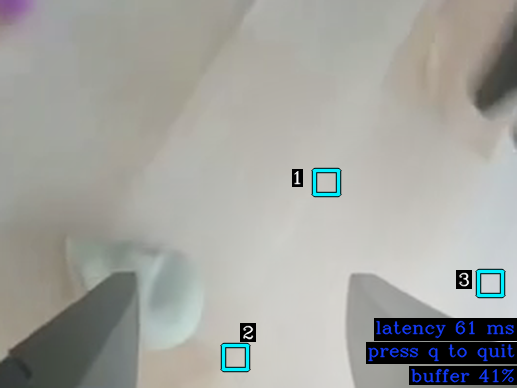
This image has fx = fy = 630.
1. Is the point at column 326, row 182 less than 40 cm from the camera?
yes
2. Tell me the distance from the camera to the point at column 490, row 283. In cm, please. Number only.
19.7
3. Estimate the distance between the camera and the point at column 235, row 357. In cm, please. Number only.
15.9
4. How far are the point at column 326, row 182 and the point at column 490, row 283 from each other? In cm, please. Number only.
6.2
